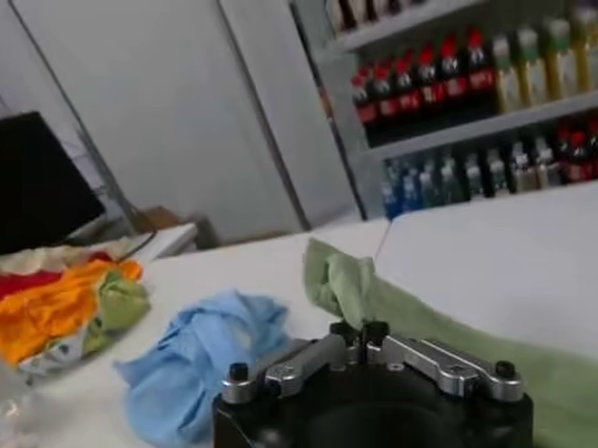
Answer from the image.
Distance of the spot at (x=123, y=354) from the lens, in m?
0.596m.
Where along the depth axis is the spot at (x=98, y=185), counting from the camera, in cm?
266.6cm.
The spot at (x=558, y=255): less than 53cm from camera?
Yes.
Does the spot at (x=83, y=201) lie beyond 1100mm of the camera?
Yes.
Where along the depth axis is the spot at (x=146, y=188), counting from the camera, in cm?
264.2cm.
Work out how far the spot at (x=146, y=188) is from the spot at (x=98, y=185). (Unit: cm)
31.2cm.
